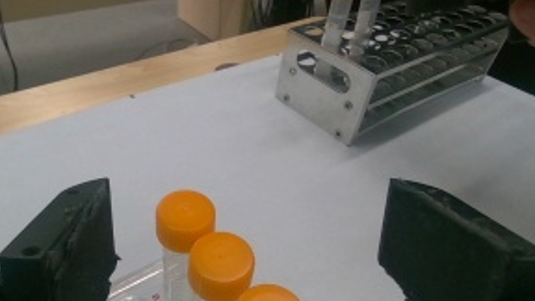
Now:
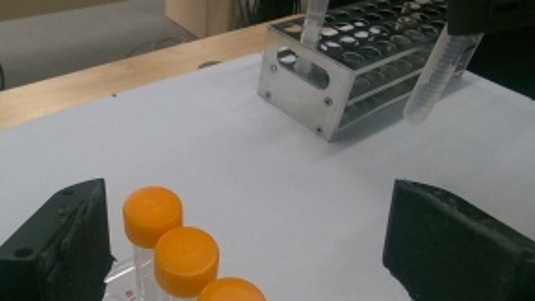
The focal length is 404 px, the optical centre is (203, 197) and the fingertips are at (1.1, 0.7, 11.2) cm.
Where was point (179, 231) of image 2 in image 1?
[214, 236]
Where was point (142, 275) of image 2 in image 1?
[168, 279]
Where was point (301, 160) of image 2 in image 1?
[322, 164]
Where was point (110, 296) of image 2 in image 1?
[136, 299]
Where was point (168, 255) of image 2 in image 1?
[203, 260]
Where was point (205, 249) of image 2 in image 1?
[240, 255]
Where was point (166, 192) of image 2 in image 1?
[198, 196]
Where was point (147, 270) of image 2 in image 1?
[173, 274]
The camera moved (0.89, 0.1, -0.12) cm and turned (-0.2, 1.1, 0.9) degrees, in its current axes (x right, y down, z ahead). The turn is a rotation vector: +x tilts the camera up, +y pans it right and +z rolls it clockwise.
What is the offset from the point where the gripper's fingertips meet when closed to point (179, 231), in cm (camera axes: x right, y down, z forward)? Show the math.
Same point in image 1: (214, 236)
Lens distortion: small
Corrected for the turn = (214, 236) rotated by (0.2, -1.1, -0.9) degrees = (207, 234)
Parallax in x = 207 − 179 = 28 px
Pixels from centre = 207 − 203 = 4 px
Depth = (focal length × move right − pixels from centre × move ahead) / parallax = (404 × 0.89 − 4 × (-0.12)) / 28 = (359.56 − (-0.48)) / 28 = 360.04 / 28 = 12.9 cm
Right of the camera = (x − centre x) × depth / focal length = (179 − 203) × 12.9 / 404 = -0.8 cm
Down from the camera = (y − centre y) × depth / focal length = (231 − 197) × 12.9 / 404 = 1.1 cm
Offset = (right, down, depth) − fingertips = (-0.8, 1.1, 12.9) − (1.1, 0.7, 11.2) = (-1.9, 0.4, 1.7) cm
Is that point where the fingertips would close? maybe
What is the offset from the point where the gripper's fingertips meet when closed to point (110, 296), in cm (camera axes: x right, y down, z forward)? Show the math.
Same point in image 1: (136, 299)
Lens distortion: small
Corrected for the turn = (136, 299) rotated by (0.2, -1.1, -0.9) degrees = (130, 299)
Parallax in x = 130 − 110 = 20 px
Pixels from centre = 130 − 203 = -73 px
Depth = (focal length × move right − pixels from centre × move ahead) / parallax = (404 × 0.89 − (-73) × (-0.12)) / 20 = (359.56 − 8.76) / 20 = 350.8 / 20 = 17.5 cm
Right of the camera = (x − centre x) × depth / focal length = (110 − 203) × 17.5 / 404 = -4.0 cm
Down from the camera = (y − centre y) × depth / focal length = (296 − 197) × 17.5 / 404 = 4.3 cm
Offset = (right, down, depth) − fingertips = (-4.0, 4.3, 17.5) − (1.1, 0.7, 11.2) = (-5.1, 3.6, 6.3) cm
Is that point where the fingertips would close? no
